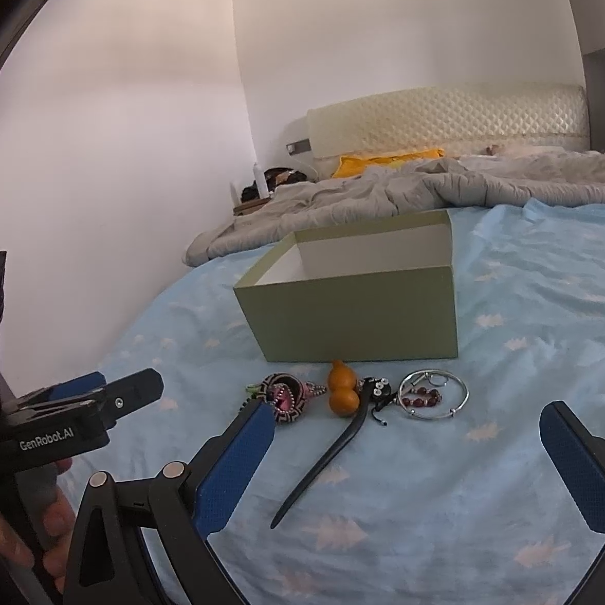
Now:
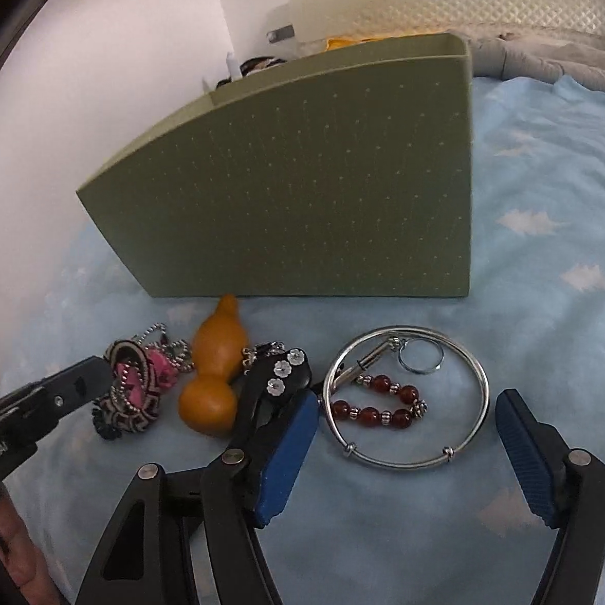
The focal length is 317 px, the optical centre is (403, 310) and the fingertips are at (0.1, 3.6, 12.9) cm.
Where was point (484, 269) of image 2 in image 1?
[466, 345]
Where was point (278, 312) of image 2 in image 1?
[365, 367]
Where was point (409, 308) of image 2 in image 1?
[431, 362]
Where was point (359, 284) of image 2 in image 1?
[407, 352]
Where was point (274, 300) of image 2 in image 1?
[362, 362]
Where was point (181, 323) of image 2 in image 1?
[303, 373]
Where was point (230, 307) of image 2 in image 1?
[341, 364]
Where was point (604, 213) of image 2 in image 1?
[535, 308]
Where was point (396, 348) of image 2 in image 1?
[427, 378]
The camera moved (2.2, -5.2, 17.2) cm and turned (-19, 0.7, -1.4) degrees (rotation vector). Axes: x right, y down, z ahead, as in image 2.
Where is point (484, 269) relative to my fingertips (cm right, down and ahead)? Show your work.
In image 1: (466, 345)
Lens distortion: too large to triangulate
Estimated depth ≈ 15.7 cm
Right of the camera = (x - centre x) × depth / focal length = (484 - 403) × 15.7 / 317 = 4.0 cm
Down from the camera = (y - centre y) × depth / focal length = (269 - 310) × 15.7 / 317 = -2.0 cm
Offset = (right, down, depth) - fingertips = (4.0, -2.0, 15.7) - (0.1, 3.6, 12.9) = (3.9, -5.6, 2.8) cm
Is that point where the fingertips would close? no
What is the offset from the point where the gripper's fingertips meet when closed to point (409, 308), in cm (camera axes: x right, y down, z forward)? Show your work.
In image 1: (431, 362)
Lens distortion: small
Without the rotation = (431, 362) rotated by (19, -0.7, 1.4) degrees = (427, 257)
Parallax in y = 257 - 308 = -51 px
Pixels from centre = 257 - 310 = -53 px
Depth = (focal length × move down - pixels from centre × move ahead) / parallax = (317 × (-5.2) - (-53) × 17.2) / (-51) = (-1648.4 - (-911.6)) / (-51) = -736.8 / (-51) = 14.4 cm
Right of the camera = (x - centre x) × depth / focal length = (409 - 403) × 14.4 / 317 = 0.3 cm
Down from the camera = (y - centre y) × depth / focal length = (308 - 310) × 14.4 / 317 = -0.1 cm
Offset = (right, down, depth) - fingertips = (0.3, -0.1, 14.4) - (0.1, 3.6, 12.9) = (0.2, -3.7, 1.5) cm
Is that point where the fingertips would close? no
